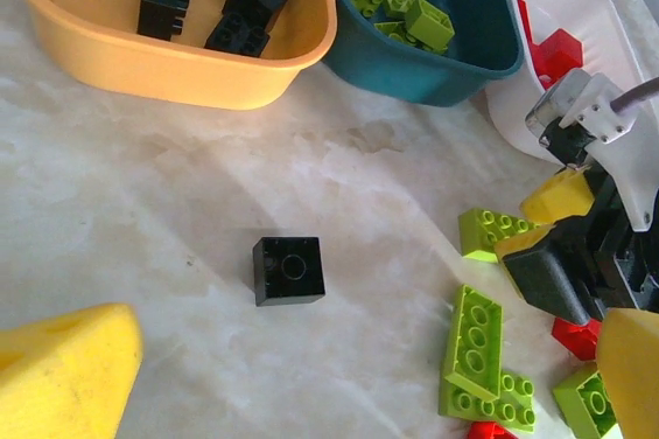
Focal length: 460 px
Which side of the frame must the red lego at (x=579, y=339) be shifted toward so it is in line with the gripper?
[A] left
[B] right
[A]
Looking at the photo, should the gripper move up or down to increase its distance from the red lego at (x=579, y=339)?
[A] up
[B] down
[A]
Along the gripper's pointing axis, does a displacement of 300 mm bring the fingertips beyond the plane level with the red lego at (x=579, y=339)?
[A] No
[B] Yes
[B]
